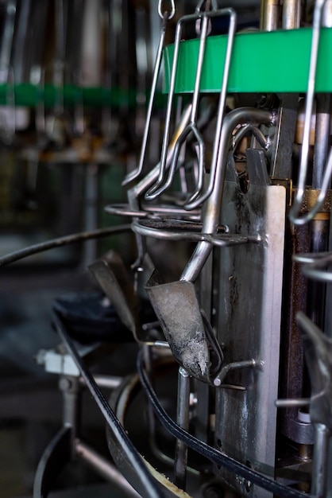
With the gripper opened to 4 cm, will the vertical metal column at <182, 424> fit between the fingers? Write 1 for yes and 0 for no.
1
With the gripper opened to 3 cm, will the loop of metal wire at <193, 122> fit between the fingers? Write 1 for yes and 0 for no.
0
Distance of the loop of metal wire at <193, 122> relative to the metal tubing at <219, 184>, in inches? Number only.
2.8
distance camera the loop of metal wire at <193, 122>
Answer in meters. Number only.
1.178
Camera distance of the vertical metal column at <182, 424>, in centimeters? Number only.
123.3
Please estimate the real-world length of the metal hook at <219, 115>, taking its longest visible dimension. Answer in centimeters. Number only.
20.6
